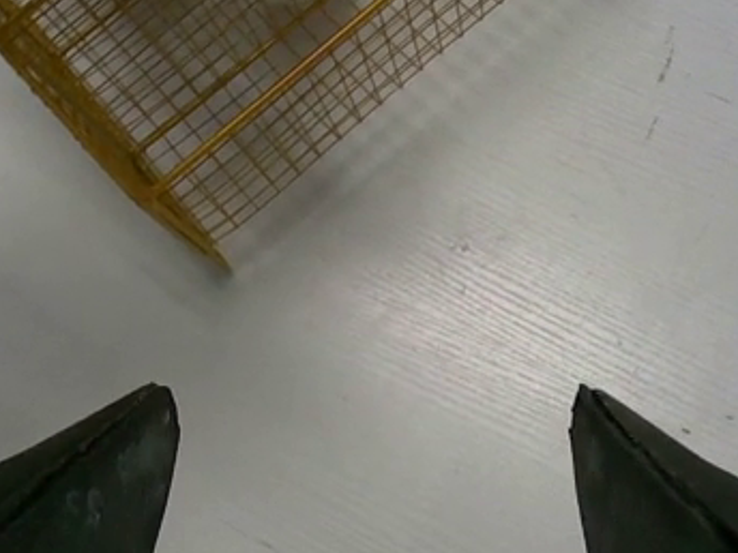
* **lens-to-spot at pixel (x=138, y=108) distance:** 48.0 centimeters.
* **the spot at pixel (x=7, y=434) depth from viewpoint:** 44.8 centimeters.
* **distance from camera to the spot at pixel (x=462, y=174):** 44.2 centimeters.
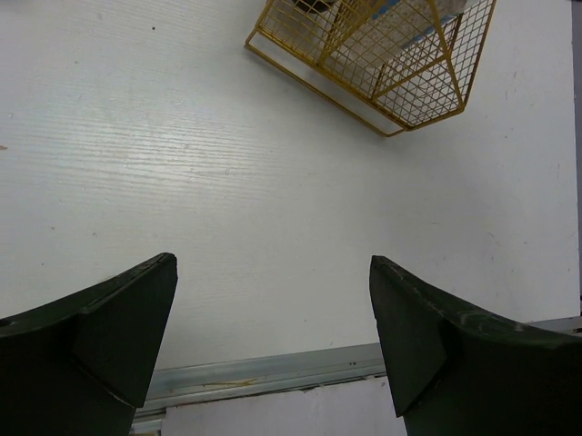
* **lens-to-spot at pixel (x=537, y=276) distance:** 58.6 centimeters.
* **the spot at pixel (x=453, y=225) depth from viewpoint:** 51.5 centimeters.
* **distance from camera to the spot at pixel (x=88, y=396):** 8.5 centimeters.
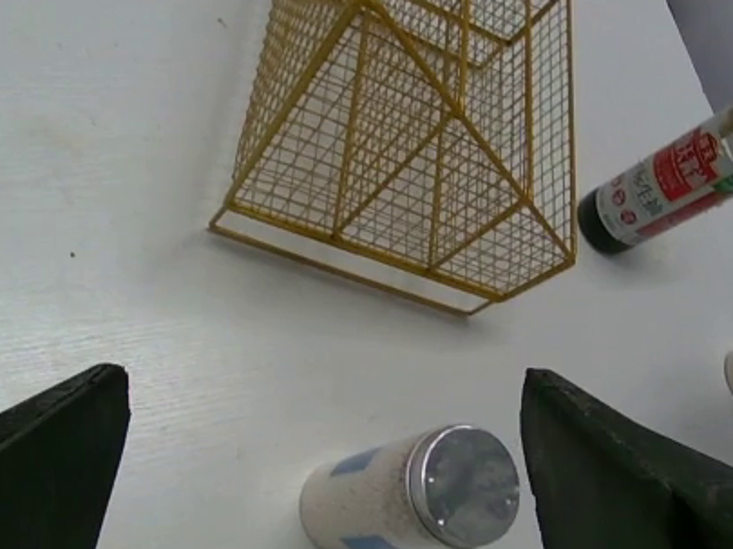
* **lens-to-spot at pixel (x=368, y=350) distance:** 51.1 centimeters.
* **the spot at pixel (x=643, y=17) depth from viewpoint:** 84.5 centimeters.
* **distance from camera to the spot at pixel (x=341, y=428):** 48.0 centimeters.
